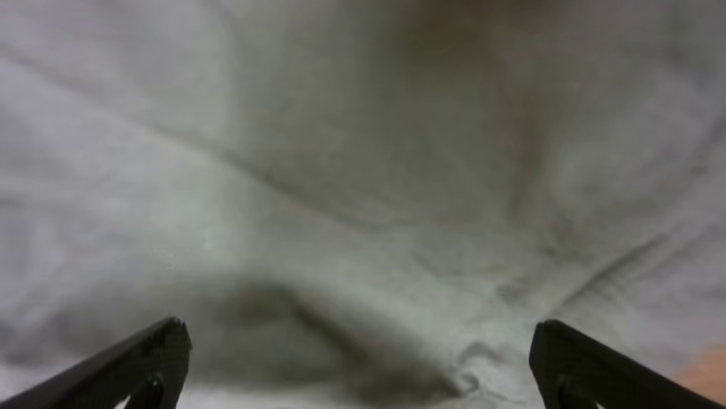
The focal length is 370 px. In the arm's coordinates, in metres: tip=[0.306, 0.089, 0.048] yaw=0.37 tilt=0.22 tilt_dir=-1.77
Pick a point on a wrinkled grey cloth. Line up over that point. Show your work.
Wrinkled grey cloth: pixel (366, 181)
Where the gripper would land: (378, 207)
Offset right in the image ≈ -0.005 m
Offset up in the image ≈ 0.012 m
Image right, in the arm's axes = (cos(yaw), sin(yaw)) = (cos(0.37), sin(0.37)) = (0.932, 0.362)
Image up, in the arm's axes = (-sin(yaw), cos(yaw)) = (-0.362, 0.932)
Move = offset right × image right + offset up × image up = -0.005 × (0.932, 0.362) + 0.012 × (-0.362, 0.932) = (-0.009, 0.009) m
Target = tip + move = (0.306, 0.089) + (-0.009, 0.009) = (0.297, 0.098) m
Distance to move = √((-0.009)² + 0.009²) = 0.013 m
Lined up before the move (within 0.02 m)? 0.013 < 0.02, so yes
